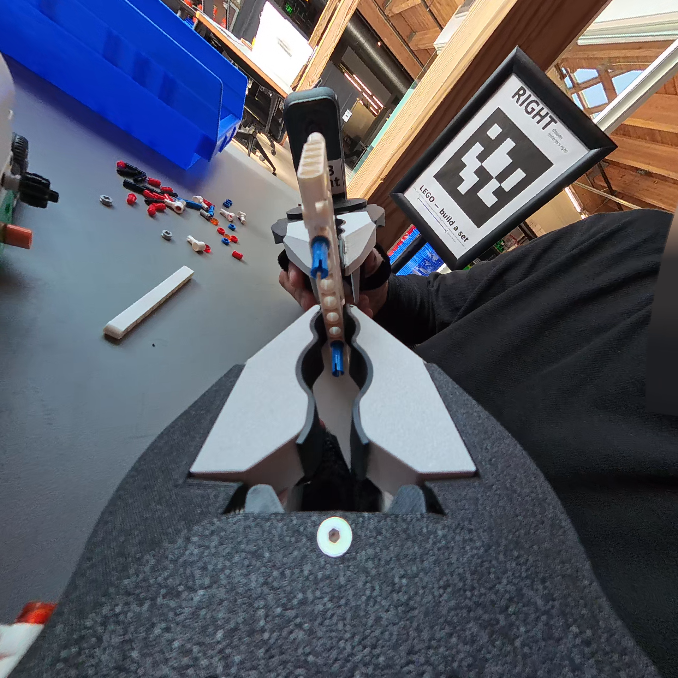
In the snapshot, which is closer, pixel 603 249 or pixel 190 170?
pixel 603 249

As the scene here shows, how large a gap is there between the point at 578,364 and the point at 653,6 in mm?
3040

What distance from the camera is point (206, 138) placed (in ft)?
1.02

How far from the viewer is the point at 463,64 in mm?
596

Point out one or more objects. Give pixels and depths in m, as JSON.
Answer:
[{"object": "smooth dark-grey tabletop", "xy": [91, 367], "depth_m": 0.140}, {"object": "blue plastic bin", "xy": [121, 77], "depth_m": 0.273}, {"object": "flat white plastic strip", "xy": [148, 302], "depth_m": 0.176}]

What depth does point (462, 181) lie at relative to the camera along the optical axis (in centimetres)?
58.6

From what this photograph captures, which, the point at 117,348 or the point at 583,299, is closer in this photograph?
the point at 117,348

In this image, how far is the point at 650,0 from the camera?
1.75 metres

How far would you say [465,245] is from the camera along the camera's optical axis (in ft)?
1.99

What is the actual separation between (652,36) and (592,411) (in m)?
2.95

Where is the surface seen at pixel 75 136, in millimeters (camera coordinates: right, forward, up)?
(-229, 247, 176)

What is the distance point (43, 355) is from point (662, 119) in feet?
18.67

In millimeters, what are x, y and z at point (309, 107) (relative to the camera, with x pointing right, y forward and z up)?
(-23, 221, 180)

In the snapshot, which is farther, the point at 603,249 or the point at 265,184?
the point at 265,184

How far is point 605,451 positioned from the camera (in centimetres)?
21.1

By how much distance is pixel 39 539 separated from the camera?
96mm

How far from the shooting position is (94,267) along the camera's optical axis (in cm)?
17.6

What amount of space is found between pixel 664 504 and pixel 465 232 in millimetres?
538
